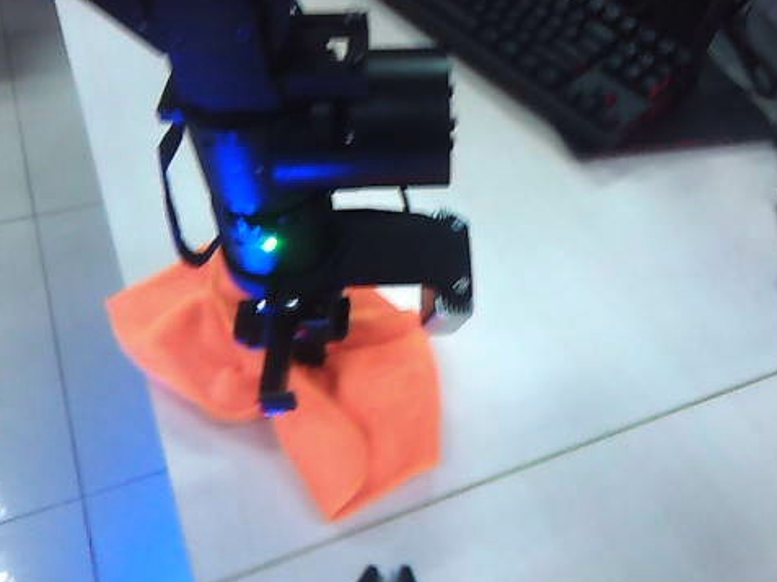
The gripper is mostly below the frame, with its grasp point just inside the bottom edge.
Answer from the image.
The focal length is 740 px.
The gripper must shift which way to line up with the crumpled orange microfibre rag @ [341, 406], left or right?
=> I'm going with left.
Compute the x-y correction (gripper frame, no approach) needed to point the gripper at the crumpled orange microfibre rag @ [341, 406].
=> You'd move 6.3 centimeters to the left and 20.3 centimeters down.
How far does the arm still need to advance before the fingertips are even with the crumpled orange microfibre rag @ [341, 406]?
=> Looks like 26.8 centimeters.
